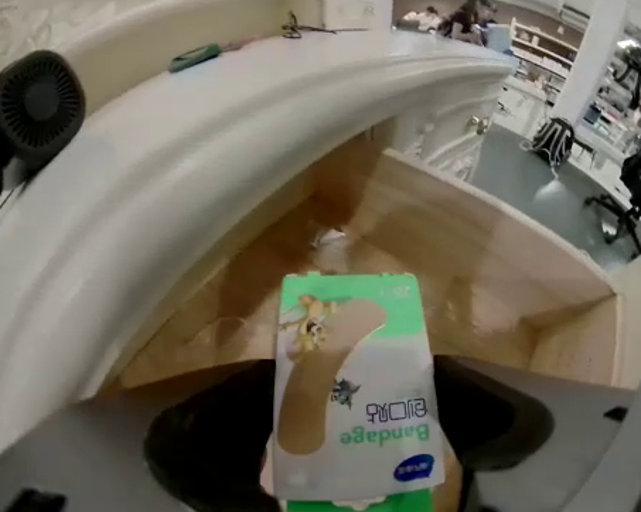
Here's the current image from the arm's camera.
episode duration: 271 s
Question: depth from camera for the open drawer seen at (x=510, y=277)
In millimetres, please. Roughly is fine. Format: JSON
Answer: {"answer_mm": 118}

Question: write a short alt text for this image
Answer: A gripper holds a green and white bandage packet over an open wooden drawer.

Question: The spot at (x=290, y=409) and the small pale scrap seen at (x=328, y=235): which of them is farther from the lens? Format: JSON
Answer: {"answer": "small pale scrap seen at (x=328, y=235)"}

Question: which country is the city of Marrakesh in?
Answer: Marrakesh is in Morocco.

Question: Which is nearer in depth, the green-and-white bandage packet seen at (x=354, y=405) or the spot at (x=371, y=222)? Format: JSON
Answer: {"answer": "green-and-white bandage packet seen at (x=354, y=405)"}

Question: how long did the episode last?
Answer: The episode lasted 271 s.

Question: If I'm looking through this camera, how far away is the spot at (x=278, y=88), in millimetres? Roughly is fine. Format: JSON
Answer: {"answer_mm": 62}

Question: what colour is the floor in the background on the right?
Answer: It's a grey-blue colour.

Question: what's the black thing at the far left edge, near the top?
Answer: a small round fan-like device

